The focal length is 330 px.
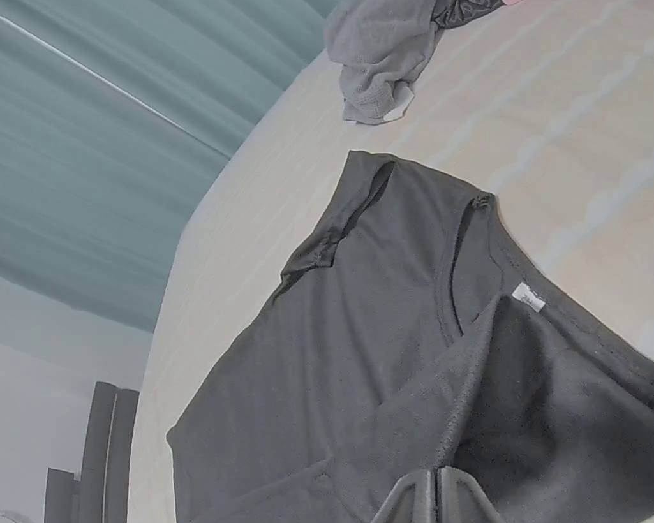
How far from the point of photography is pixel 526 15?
292 millimetres

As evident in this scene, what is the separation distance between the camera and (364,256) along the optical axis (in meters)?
0.300

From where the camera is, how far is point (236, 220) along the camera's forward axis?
29.84 inches

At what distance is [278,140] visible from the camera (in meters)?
0.805

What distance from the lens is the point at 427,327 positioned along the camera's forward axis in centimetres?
20.5

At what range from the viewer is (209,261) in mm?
805

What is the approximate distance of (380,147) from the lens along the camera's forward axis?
14.89 inches

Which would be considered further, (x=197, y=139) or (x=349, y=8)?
(x=197, y=139)

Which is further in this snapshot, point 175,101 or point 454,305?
point 175,101

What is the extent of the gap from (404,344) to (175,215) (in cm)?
190.8

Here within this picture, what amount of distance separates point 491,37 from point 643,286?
0.351 m

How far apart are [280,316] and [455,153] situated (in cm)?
25.2

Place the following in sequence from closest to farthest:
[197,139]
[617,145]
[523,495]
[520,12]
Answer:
[523,495], [617,145], [520,12], [197,139]

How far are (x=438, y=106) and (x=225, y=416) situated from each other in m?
0.442

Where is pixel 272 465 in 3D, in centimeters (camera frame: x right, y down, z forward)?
(-6.1, 18.6, 28.1)

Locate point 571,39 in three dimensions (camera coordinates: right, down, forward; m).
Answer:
(0.203, -0.217, 0.220)

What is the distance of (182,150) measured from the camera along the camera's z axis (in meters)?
1.634

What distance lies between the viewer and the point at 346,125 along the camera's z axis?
500mm

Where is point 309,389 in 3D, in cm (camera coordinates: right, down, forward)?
(-1.9, 11.0, 28.1)

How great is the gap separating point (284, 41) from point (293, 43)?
3.9 centimetres

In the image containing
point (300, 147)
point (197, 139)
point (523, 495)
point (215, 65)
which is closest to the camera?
point (523, 495)

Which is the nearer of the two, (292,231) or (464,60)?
(464,60)

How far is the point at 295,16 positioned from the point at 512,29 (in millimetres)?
1334
